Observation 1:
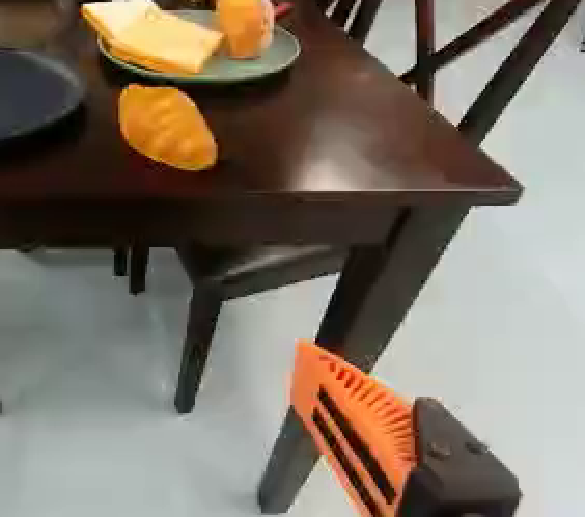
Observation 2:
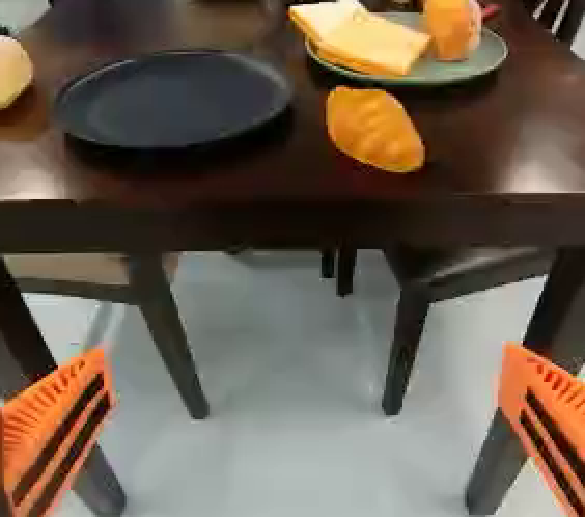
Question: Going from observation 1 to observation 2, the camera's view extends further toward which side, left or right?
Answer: left

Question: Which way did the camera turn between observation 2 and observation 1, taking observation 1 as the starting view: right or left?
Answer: left

